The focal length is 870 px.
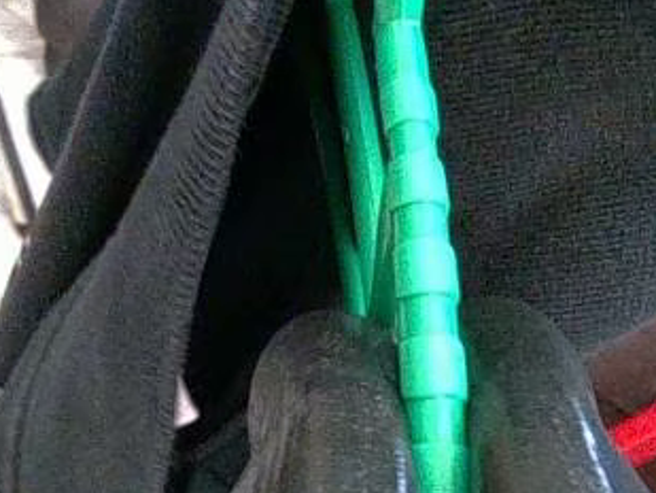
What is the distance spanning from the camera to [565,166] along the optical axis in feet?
0.396

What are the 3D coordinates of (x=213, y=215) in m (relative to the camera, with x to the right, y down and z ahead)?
(-0.013, -0.003, 0.097)

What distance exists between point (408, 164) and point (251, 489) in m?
0.037

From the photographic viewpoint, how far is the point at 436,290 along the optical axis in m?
0.079

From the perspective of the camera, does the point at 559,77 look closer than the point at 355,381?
No

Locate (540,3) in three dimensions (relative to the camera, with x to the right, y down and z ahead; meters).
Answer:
(0.027, -0.030, 0.110)

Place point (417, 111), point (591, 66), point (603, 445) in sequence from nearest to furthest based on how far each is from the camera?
point (603, 445)
point (417, 111)
point (591, 66)

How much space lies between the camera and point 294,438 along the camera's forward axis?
6.8 centimetres

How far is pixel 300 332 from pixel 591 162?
56 mm

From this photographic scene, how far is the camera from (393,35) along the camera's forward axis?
93 mm

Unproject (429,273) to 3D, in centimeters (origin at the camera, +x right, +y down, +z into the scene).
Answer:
(0.9, 0.3, 8.0)

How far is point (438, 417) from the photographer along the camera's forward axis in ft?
0.237

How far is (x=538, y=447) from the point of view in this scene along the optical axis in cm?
6.6

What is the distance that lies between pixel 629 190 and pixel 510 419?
61mm

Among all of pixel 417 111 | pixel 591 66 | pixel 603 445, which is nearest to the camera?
pixel 603 445

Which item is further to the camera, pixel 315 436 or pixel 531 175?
pixel 531 175

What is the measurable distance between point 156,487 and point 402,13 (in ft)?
0.226

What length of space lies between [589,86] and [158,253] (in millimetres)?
60

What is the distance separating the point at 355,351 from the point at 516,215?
0.176 ft

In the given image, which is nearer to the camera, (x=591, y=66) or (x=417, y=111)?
(x=417, y=111)

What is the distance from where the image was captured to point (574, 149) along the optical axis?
0.392 ft

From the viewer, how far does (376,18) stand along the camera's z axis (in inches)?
3.75

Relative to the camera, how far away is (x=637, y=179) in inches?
4.68
